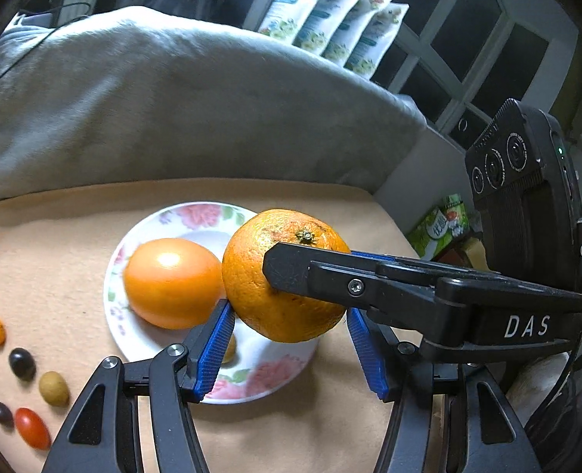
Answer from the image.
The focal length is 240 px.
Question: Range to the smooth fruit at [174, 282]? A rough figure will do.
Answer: 13 cm.

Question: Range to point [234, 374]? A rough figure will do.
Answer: 14 cm.

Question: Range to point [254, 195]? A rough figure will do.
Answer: 29 cm.

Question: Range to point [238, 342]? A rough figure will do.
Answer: 17 cm.

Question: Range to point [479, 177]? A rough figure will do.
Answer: 12 cm.

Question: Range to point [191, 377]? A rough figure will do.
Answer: 7 cm.

